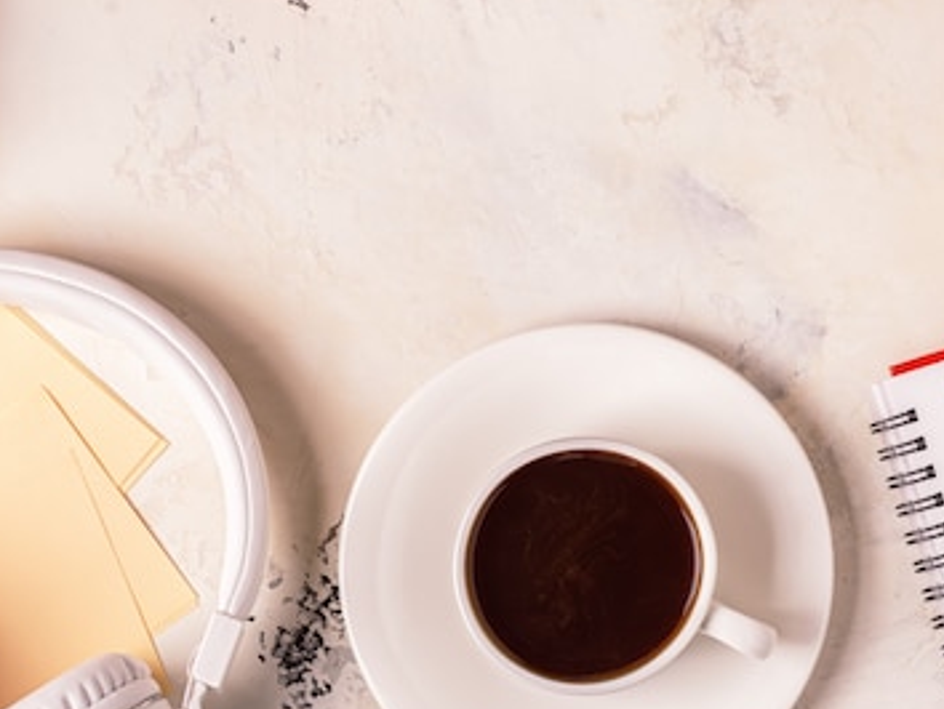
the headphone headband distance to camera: 0.868 m
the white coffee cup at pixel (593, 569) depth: 0.849 m
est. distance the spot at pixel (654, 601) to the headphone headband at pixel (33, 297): 0.213 m
